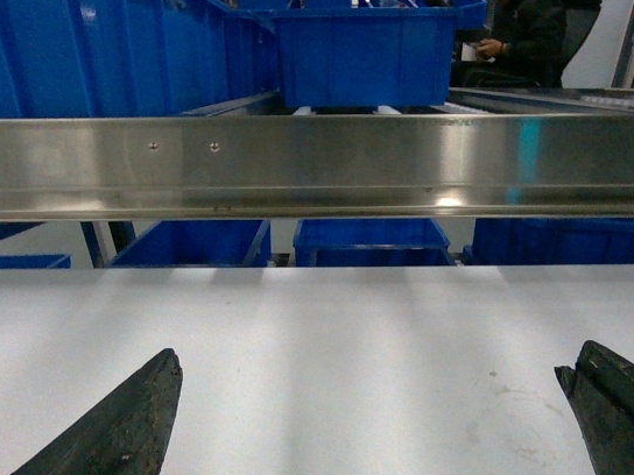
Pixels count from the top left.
In this photo, does the surface at (x=205, y=296) lie less than 840 mm from the point the shot was taken from? Yes.
Please report the distance between the lens and the surface at (x=631, y=260). I need it in millimeters. Tell me briefly. The depth of the surface at (x=631, y=260) is 789 mm.
the depth at the surface at (x=286, y=347) in millimeters? Tell me briefly. The depth of the surface at (x=286, y=347) is 427 mm.
Let me check the distance from the surface at (x=286, y=347) to the surface at (x=147, y=27). I need it in millimeters. Answer in a sentence. The vector from the surface at (x=286, y=347) to the surface at (x=147, y=27) has a length of 353 mm.
depth of the surface at (x=286, y=458)
I need it in millimeters. Answer in a sentence. The distance from the camera to the surface at (x=286, y=458) is 322 mm.
How far does the camera sit from the surface at (x=147, y=27) in millimeters? Answer in a sentence. The surface at (x=147, y=27) appears at a camera distance of 499 mm.
Tell me the distance from the camera to the surface at (x=71, y=370). I need it in millimeters. Tell me briefly. The scene depth at the surface at (x=71, y=370) is 409 mm.
Estimate depth: the surface at (x=583, y=175). I need it in millimeters. Answer in a sentence. The picture puts the surface at (x=583, y=175) at a depth of 451 mm.
